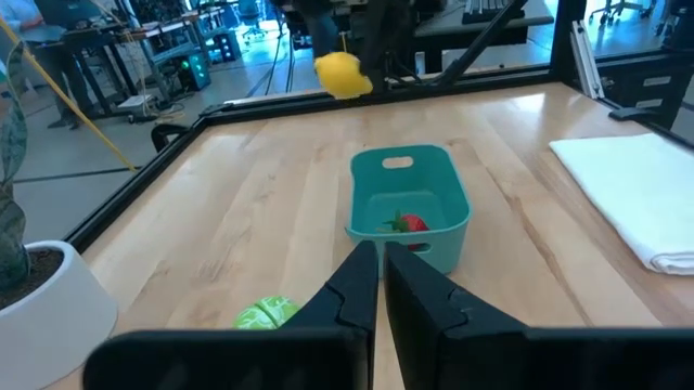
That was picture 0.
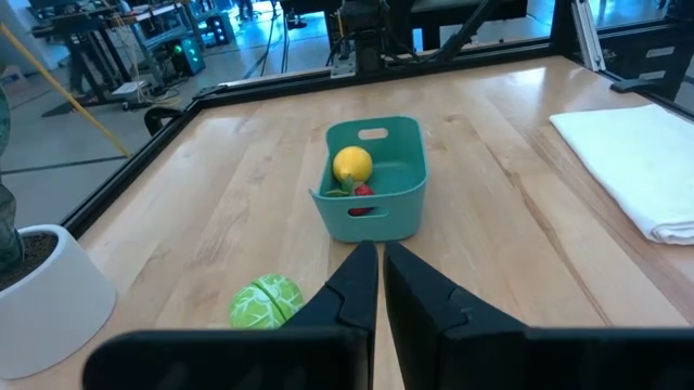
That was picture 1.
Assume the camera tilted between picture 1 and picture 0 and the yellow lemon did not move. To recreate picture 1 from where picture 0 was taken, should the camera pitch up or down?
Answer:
Up
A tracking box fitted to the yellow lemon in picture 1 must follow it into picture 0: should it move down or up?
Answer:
Up
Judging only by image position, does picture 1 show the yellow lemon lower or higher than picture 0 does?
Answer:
Lower
